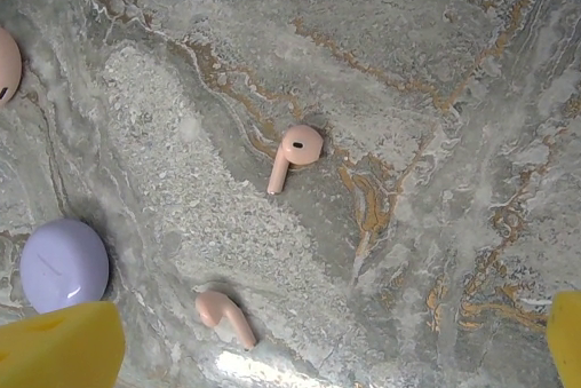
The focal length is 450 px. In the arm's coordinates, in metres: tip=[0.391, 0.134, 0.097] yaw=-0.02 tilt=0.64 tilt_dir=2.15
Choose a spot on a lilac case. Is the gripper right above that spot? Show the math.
Lilac case: pixel (63, 264)
Going straight down, the gripper lands at: (416, 255)
Error right in the picture: about -0.165 m
Error up in the picture: about -0.009 m
Picture right, in the arm's axes = (cos(yaw), sin(yaw)) = (cos(-0.02), sin(-0.02)) = (1.000, -0.020)
Picture up, in the arm's axes = (-sin(yaw), cos(yaw)) = (0.020, 1.000)
Move = error right * picture right + error up * picture up = -0.165 * (1.000, -0.020) + (-0.009) * (0.020, 1.000) = (-0.165, -0.006) m
New position = tip + move = (0.391, 0.134) + (-0.165, -0.006) = (0.226, 0.128) m
Distance to move = sqrt((-0.165)^2 + (-0.006)^2) = 0.165 m
Lined up (within 0.02 m)? 0.165 >= 0.02, so no
